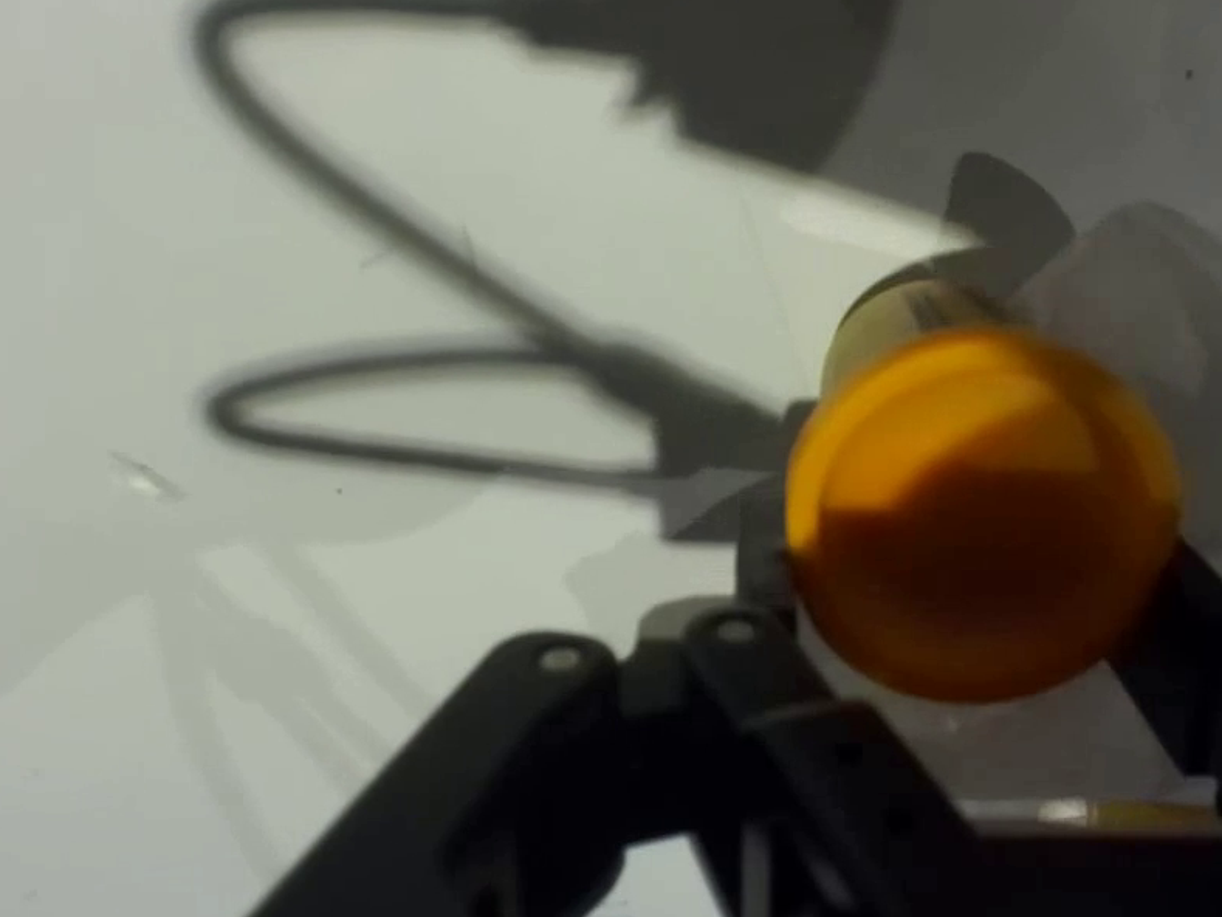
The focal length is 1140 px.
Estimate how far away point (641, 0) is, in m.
0.187
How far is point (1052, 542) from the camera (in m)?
0.147
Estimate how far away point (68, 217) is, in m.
0.208
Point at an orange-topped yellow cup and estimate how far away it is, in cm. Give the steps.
Position in the image: (982, 473)
Edge pixels: (804, 431), (1147, 602)
Span in the image = √((1147 - 804)² + (602 - 431)²) = 383 px
Real span ≈ 5.0 cm
Depth = focal length · real span / span in the image = 1140 · 5.0 / 383 = 14.9 cm
